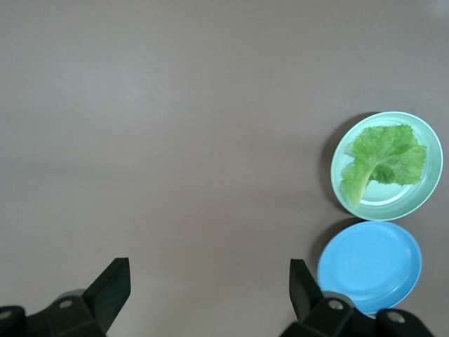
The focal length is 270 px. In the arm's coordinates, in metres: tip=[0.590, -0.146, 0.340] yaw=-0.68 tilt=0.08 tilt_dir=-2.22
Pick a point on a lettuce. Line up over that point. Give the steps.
Lettuce: at (384, 160)
Spot straight below the gripper: (220, 174)
Error right in the picture ≈ 0.293 m
Error up in the picture ≈ 0.023 m
Picture right, in the arm's axes = (cos(yaw), sin(yaw)) = (cos(-0.68), sin(-0.68)) = (0.778, -0.629)
Picture up, in the arm's axes = (-sin(yaw), cos(yaw)) = (0.629, 0.778)
Move = error right × picture right + error up × picture up = 0.293 × (0.778, -0.629) + 0.023 × (0.629, 0.778) = (0.242, -0.166) m
Target = tip + move = (0.590, -0.146) + (0.242, -0.166) = (0.832, -0.312) m
Distance to move = √(0.242² + (-0.166)²) = 0.293 m
Lined up before the move (within 0.02 m)? 0.293 ≥ 0.02, so no
